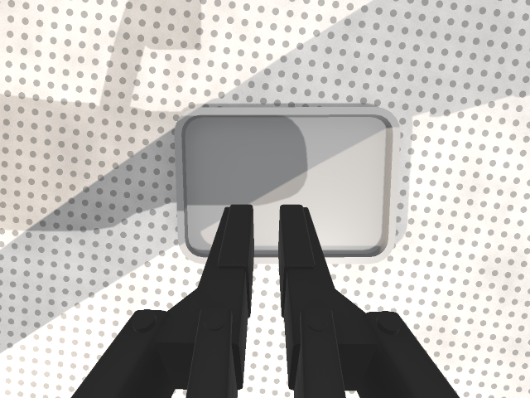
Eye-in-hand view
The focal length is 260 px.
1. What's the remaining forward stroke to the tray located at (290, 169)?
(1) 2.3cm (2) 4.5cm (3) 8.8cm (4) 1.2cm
3
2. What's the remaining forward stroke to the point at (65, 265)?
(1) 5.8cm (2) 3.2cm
1
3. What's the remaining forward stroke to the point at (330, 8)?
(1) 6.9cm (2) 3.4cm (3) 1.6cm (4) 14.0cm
4
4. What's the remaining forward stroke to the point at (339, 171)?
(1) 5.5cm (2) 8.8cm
2
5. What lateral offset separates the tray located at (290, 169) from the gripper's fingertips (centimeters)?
1.7cm to the right
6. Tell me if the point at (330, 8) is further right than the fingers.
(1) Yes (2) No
1
